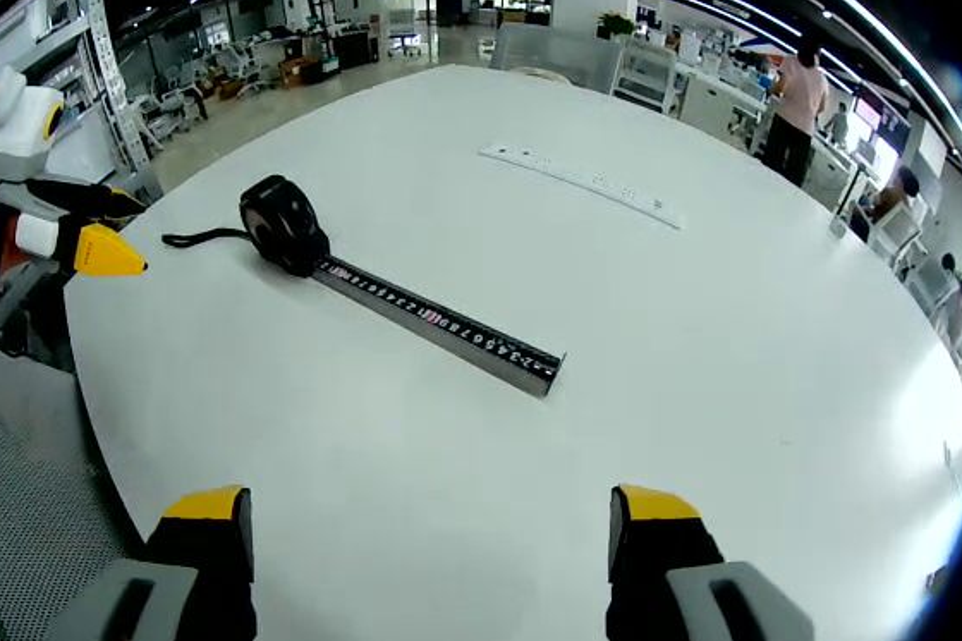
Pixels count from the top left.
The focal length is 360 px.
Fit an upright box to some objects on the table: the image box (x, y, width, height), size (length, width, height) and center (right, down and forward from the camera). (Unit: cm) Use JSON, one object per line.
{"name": "black tape measure", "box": [161, 175, 401, 222], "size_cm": [38.6, 7.7, 8.2], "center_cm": [-12.4, -4.9, 26.7]}

